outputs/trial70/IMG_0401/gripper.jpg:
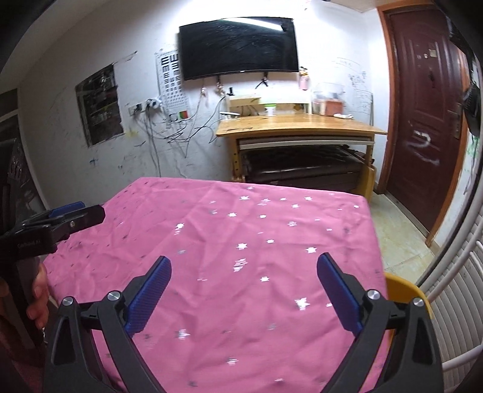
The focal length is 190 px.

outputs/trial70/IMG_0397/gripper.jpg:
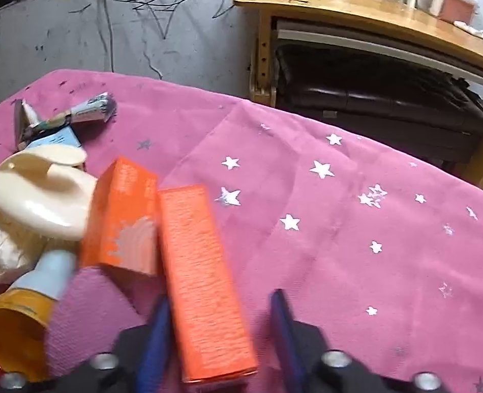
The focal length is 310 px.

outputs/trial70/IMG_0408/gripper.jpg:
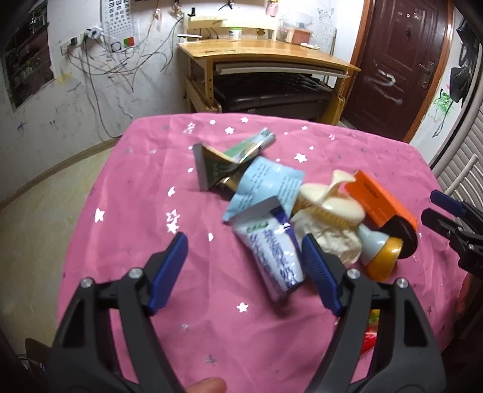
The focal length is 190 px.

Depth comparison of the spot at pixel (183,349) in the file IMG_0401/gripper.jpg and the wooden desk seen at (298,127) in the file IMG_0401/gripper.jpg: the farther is the wooden desk seen at (298,127) in the file IMG_0401/gripper.jpg.
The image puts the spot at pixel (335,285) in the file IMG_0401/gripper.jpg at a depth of 82 mm.
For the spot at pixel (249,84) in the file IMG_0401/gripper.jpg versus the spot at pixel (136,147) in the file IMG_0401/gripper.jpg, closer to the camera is the spot at pixel (249,84) in the file IMG_0401/gripper.jpg.
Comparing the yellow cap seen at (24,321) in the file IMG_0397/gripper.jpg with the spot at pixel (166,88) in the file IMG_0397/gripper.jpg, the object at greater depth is the spot at pixel (166,88) in the file IMG_0397/gripper.jpg.
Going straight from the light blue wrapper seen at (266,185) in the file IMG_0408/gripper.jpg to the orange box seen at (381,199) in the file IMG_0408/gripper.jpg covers 109 mm.
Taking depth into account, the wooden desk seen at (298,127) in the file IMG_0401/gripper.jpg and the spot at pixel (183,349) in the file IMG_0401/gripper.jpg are 1062 mm apart.
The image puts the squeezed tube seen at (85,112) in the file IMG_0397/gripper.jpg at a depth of 202 mm.
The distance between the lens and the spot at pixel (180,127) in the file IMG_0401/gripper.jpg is 1489 mm.
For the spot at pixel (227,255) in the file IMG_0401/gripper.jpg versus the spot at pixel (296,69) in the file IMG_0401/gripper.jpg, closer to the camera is the spot at pixel (227,255) in the file IMG_0401/gripper.jpg.
